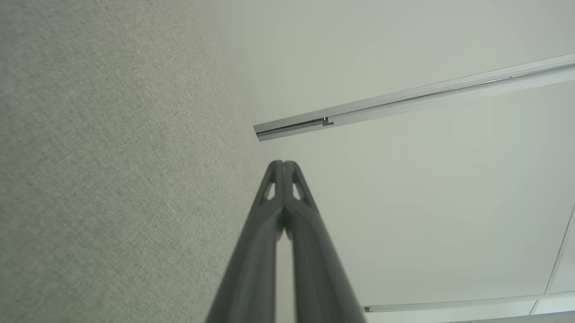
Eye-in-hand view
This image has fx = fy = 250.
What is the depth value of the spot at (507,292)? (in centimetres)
110.0 cm
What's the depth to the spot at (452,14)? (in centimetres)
58.7 cm
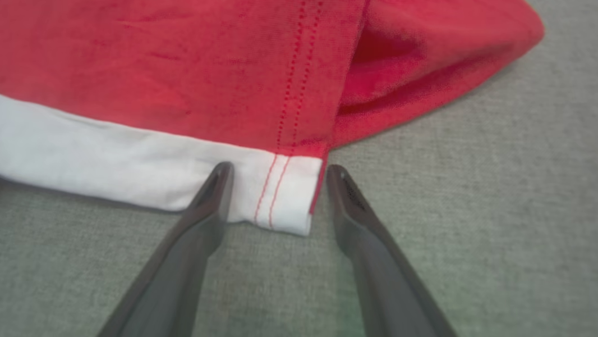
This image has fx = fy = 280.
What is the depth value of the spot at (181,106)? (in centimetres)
9.8 cm
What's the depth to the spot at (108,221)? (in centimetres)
9.5 cm
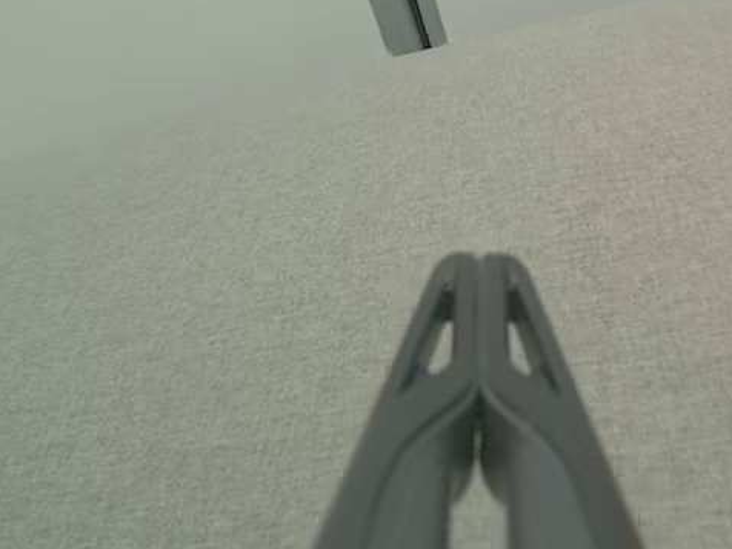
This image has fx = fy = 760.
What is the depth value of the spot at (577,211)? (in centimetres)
27.5 cm
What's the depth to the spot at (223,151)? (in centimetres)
43.1 cm
